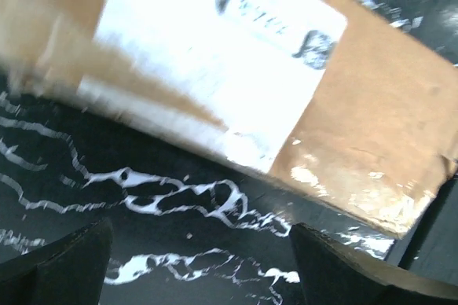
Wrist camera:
lateral offset of the box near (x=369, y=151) from the gripper fingers? Tell me briefly.
=> 2.6 inches to the right or so.
Does the white label near (x=247, y=59) lie closer than 1 inch to the tips of the claw?
=> no
Project the fingertip-to-box vector onto the approach axis: how long is it? Tell me briefly.
=> 0.4 inches more.
